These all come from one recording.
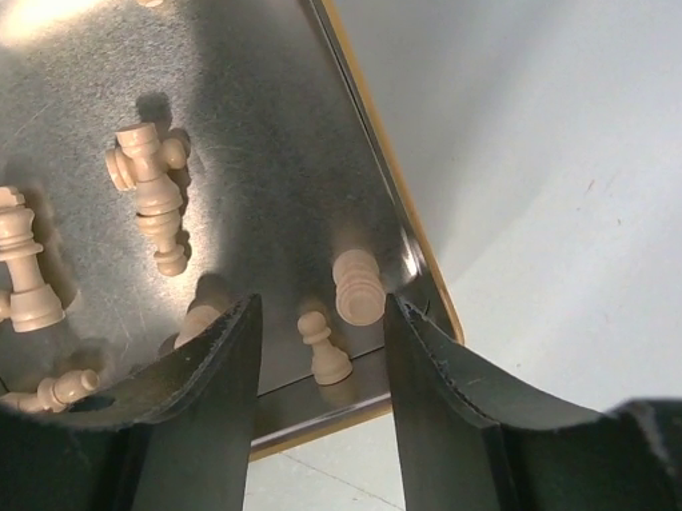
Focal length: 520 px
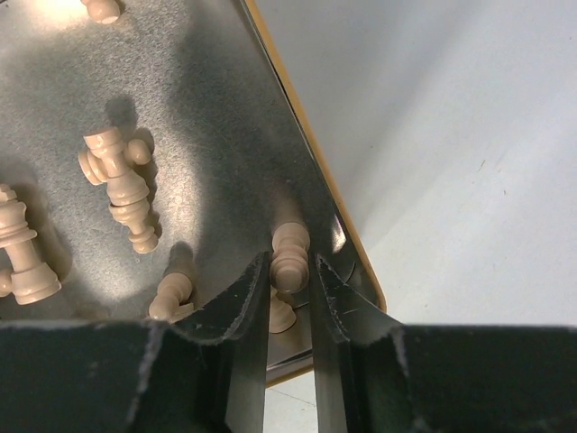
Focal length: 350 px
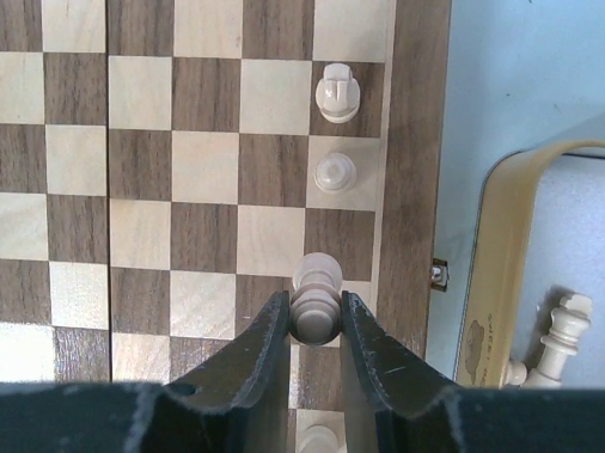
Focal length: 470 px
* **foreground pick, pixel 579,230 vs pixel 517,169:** Pixel 517,169
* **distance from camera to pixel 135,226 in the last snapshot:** 208mm
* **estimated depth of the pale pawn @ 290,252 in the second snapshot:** 138mm
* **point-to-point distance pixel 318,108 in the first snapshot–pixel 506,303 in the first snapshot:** 108mm
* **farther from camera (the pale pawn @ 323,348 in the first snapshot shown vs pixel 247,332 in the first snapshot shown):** The pale pawn @ 323,348 in the first snapshot shown
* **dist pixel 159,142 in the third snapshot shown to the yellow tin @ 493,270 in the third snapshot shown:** 149mm
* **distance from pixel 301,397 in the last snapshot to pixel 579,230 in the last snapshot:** 147mm
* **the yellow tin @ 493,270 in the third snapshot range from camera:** 186mm
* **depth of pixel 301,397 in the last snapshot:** 207mm
